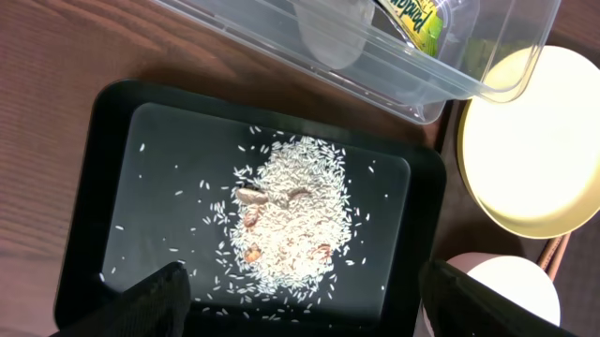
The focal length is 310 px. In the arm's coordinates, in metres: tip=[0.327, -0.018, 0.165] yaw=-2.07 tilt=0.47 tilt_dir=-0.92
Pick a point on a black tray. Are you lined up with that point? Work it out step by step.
Black tray: pixel (122, 150)
Going straight down, the gripper lands at: (260, 203)
Gap right in the picture ≈ -0.110 m
Gap up in the picture ≈ 0.044 m
Picture right, in the arm's axes = (cos(yaw), sin(yaw)) = (cos(-2.07), sin(-2.07)) = (-0.479, -0.878)
Picture up, in the arm's axes = (-sin(yaw), cos(yaw)) = (0.878, -0.479)
Move = gap right × picture right + gap up × picture up = -0.110 × (-0.479, -0.878) + 0.044 × (0.878, -0.479) = (0.091, 0.076) m
Goal = tip + move = (0.327, -0.018) + (0.091, 0.076) = (0.418, 0.058) m
Distance to move = √(0.091² + 0.076²) = 0.119 m
Lined up (within 0.02 m)? 0.119 ≥ 0.02, so no
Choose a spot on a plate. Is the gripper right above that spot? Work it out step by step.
Plate: pixel (534, 150)
Going straight down, the gripper lands at: (260, 203)
Gap right in the picture ≈ 0.279 m
Gap up in the picture ≈ 0.050 m
Picture right, in the arm's axes = (cos(yaw), sin(yaw)) = (cos(-2.07), sin(-2.07)) = (-0.479, -0.878)
Picture up, in the arm's axes = (-sin(yaw), cos(yaw)) = (0.878, -0.479)
Move = gap right × picture right + gap up × picture up = 0.279 × (-0.479, -0.878) + 0.050 × (0.878, -0.479) = (-0.090, -0.269) m
Goal = tip + move = (0.327, -0.018) + (-0.090, -0.269) = (0.237, -0.287) m
Distance to move = √((-0.090)² + (-0.269)²) = 0.284 m
Lined up (within 0.02 m)? 0.284 ≥ 0.02, so no
